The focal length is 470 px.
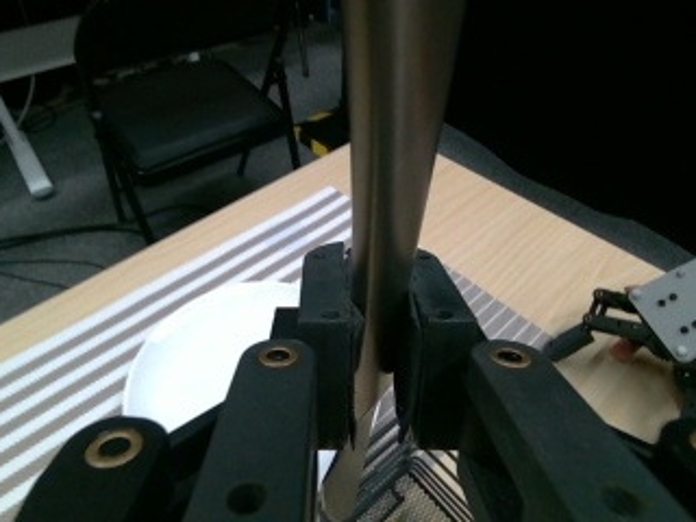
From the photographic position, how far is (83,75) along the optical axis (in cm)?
79.1

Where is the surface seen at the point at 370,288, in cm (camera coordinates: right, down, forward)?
(0.4, 0.5, 8.2)

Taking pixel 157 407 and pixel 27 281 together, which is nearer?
pixel 157 407

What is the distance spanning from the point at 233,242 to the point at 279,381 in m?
0.45

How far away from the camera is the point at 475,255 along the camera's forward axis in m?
0.49

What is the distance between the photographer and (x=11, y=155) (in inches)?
67.47

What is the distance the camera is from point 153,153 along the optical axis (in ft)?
3.23

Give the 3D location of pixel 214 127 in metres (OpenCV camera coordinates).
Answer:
(-0.300, -0.300, 1.047)

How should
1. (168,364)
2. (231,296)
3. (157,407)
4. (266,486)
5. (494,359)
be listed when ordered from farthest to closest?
(231,296) → (168,364) → (157,407) → (494,359) → (266,486)

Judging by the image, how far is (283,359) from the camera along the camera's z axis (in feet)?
0.23

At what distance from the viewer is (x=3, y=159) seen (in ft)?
5.57

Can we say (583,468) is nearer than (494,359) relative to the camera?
Yes

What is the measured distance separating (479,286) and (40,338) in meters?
0.41

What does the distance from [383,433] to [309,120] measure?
5.434 feet

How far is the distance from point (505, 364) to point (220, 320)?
37.8 centimetres

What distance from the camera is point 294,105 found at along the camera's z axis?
6.400 feet

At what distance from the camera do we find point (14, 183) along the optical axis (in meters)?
1.60
